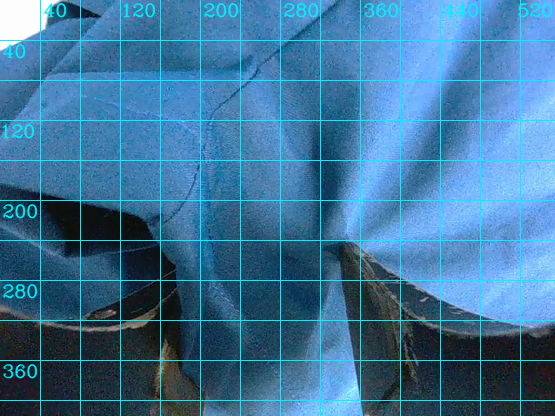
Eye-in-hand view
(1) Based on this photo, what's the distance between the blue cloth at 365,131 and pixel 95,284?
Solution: 118 millimetres.
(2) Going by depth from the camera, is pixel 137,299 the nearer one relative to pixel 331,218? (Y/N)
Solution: Y.
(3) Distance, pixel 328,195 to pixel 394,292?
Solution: 54 millimetres.
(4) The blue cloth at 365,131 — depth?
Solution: 129 millimetres.
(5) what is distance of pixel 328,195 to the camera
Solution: 135 millimetres.
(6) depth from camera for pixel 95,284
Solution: 127 millimetres.
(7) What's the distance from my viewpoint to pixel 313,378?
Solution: 144 millimetres.
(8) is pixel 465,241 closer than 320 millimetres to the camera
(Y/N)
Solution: Y.
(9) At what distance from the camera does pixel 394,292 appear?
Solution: 90 millimetres.
